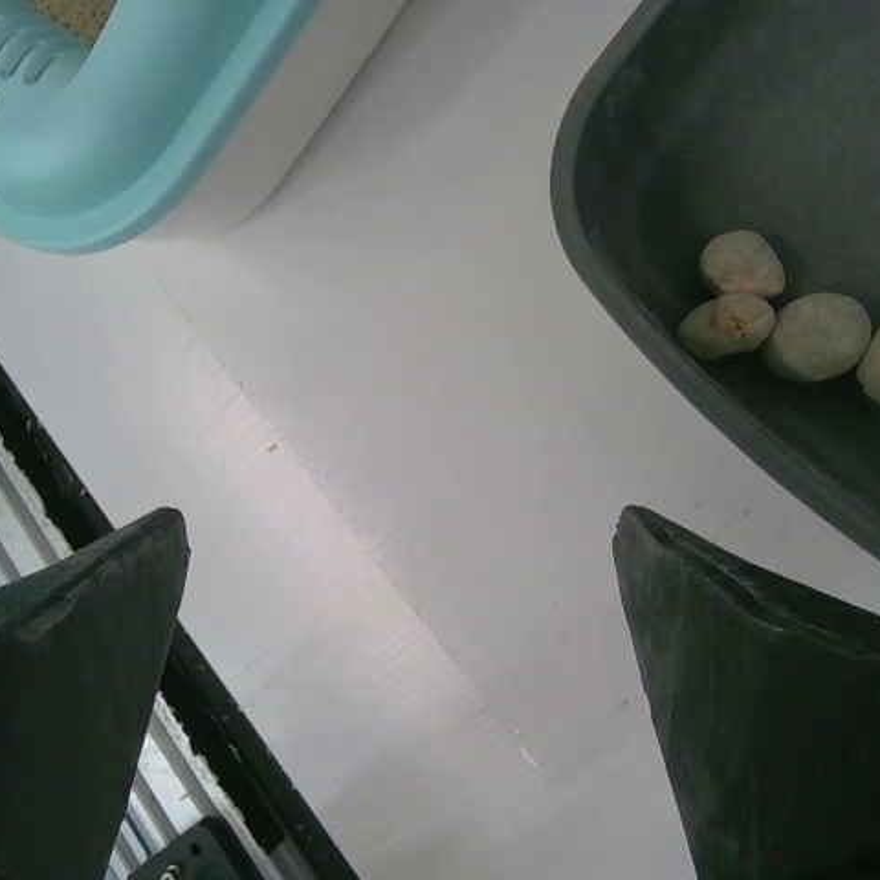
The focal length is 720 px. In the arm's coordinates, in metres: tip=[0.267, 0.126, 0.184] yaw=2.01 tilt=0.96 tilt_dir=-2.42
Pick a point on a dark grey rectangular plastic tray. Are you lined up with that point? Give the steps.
Dark grey rectangular plastic tray: pixel (811, 123)
Where the gripper would land if lowered straight down: (546, 483)
Offset right in the picture ≈ 0.103 m
Offset up in the picture ≈ 0.141 m
Picture right, in the arm's axes = (cos(yaw), sin(yaw)) = (cos(2.01), sin(2.01)) = (-0.425, 0.905)
Picture up, in the arm's axes = (-sin(yaw), cos(yaw)) = (-0.905, -0.425)
Move = offset right · picture right + offset up · picture up = 0.103 · (-0.425, 0.905) + 0.141 · (-0.905, -0.425) = (-0.171, 0.033) m
Goal = tip + move = (0.267, 0.126) + (-0.171, 0.033) = (0.096, 0.159) m
Distance to move = √((-0.171)² + 0.033²) = 0.174 m
Lined up (within 0.02 m)? 0.174 ≥ 0.02, so no
